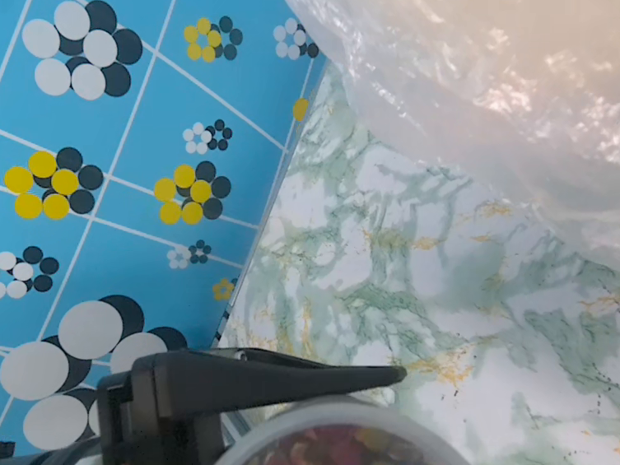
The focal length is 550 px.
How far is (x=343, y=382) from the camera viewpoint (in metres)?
0.177

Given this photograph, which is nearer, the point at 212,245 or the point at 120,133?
the point at 120,133

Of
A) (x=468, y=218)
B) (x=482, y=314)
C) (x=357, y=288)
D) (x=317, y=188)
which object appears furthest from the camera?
(x=317, y=188)

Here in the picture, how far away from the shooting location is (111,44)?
62.5cm

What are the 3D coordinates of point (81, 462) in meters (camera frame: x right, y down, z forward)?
(-0.074, 0.071, 0.172)

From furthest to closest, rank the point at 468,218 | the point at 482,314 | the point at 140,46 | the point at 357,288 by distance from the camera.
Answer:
the point at 140,46 → the point at 357,288 → the point at 468,218 → the point at 482,314

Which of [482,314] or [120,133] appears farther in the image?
[120,133]

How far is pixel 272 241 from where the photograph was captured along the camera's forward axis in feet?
2.078

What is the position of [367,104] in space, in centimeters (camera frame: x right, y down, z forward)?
(2.3, -4.6, 22.5)

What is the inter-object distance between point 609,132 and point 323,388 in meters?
0.104

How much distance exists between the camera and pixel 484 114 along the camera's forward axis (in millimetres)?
160

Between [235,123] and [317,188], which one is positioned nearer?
[317,188]

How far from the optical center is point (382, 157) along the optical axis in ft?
1.747

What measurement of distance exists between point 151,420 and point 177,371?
0.69 inches

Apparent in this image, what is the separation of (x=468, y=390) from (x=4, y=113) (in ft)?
1.738

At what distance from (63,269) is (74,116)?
0.169m

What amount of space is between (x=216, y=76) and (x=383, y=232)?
1.031ft

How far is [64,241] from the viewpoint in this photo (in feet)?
2.126

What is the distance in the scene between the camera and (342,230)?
54.8cm

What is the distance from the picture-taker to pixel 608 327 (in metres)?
0.334

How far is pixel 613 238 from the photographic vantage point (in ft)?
0.539

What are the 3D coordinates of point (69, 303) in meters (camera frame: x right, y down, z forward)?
(-0.297, 0.084, 0.669)

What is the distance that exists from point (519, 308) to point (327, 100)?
13.40 inches
